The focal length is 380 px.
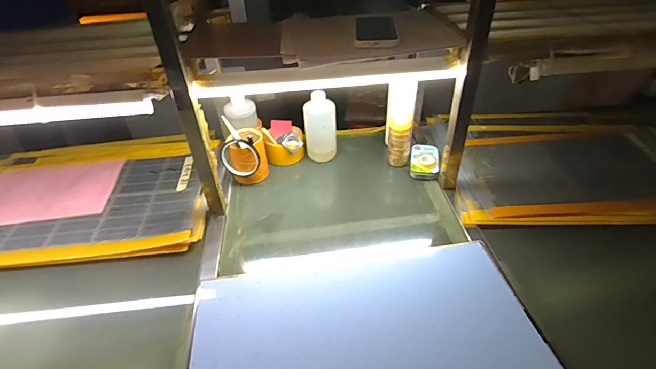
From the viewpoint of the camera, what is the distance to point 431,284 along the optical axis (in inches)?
23.43

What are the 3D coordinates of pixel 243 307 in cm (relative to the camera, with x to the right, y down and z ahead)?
(-13.8, 20.0, 61.6)

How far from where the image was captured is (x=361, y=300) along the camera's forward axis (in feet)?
2.00

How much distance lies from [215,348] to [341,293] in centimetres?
21.1

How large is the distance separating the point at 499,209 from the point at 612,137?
0.43m

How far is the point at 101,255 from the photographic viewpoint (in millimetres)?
712

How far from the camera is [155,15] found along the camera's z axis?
54.5 cm

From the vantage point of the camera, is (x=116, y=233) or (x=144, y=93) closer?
(x=144, y=93)

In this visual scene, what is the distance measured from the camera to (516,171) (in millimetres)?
874

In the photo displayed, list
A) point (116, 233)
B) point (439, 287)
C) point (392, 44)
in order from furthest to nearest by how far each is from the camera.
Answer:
point (116, 233) → point (392, 44) → point (439, 287)

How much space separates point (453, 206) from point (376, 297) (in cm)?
30.8

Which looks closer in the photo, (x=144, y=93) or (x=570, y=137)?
(x=144, y=93)

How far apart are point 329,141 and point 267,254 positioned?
326mm

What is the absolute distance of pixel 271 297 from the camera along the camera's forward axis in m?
0.64

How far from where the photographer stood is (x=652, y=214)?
0.80 metres

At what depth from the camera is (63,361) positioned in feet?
1.96

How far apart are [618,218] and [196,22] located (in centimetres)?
95.3

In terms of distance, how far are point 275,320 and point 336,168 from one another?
44.7 cm

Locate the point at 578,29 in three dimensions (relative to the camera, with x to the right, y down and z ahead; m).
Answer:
(0.529, -0.328, 0.799)

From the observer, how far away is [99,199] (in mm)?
823

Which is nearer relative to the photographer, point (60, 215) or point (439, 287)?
point (439, 287)

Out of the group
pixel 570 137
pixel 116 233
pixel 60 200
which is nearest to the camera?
pixel 116 233

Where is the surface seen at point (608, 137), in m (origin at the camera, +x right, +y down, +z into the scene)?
(0.697, -0.116, 0.941)
